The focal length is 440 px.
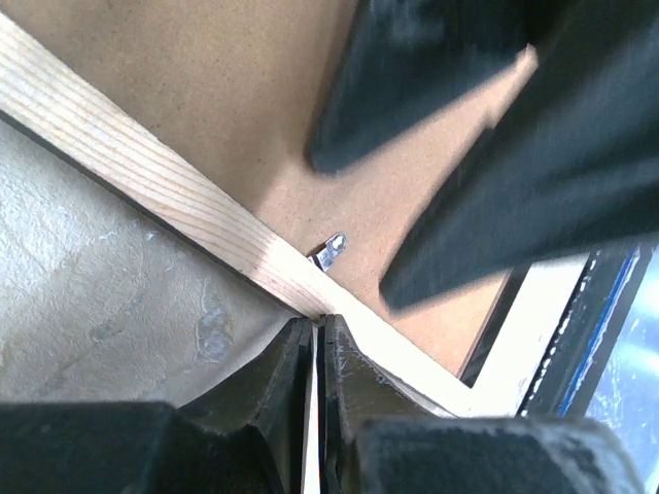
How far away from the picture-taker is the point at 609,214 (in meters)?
0.098

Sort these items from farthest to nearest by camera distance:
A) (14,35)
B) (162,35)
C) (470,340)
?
(470,340) > (162,35) > (14,35)

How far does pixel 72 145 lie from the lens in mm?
97

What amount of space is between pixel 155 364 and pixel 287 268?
0.163 ft

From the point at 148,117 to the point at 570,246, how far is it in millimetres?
107

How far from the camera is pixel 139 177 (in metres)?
0.106

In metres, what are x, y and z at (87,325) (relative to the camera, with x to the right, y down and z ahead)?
(-0.066, 0.021, 0.121)

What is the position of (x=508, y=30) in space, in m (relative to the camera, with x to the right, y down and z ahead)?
(0.052, -0.063, 0.126)

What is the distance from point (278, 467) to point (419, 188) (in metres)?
0.134

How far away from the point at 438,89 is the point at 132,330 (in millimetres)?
115

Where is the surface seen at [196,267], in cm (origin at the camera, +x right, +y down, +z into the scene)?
(-4.1, 0.6, 13.8)

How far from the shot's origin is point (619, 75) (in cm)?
6.2

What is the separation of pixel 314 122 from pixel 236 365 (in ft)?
0.283

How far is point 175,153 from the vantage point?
111 mm

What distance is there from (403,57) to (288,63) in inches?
1.38

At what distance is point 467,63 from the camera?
0.422ft

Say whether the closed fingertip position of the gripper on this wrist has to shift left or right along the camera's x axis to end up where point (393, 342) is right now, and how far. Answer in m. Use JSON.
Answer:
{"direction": "right", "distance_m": 0.030}

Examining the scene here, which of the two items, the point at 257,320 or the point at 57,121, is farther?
the point at 257,320

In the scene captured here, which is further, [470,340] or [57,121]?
[470,340]

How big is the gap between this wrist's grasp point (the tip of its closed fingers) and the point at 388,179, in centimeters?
6.3

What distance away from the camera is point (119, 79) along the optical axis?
0.350 ft

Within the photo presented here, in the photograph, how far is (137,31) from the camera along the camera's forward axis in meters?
0.107

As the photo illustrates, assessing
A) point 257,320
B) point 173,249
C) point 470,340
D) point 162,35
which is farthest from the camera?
point 470,340

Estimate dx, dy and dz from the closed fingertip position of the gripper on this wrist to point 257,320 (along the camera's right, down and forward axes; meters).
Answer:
(-0.021, -0.001, 0.008)

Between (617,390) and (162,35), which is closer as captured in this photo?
(162,35)

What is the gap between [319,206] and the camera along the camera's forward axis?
0.151 m

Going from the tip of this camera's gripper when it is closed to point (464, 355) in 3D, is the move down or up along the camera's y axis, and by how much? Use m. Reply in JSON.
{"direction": "down", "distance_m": 0.030}
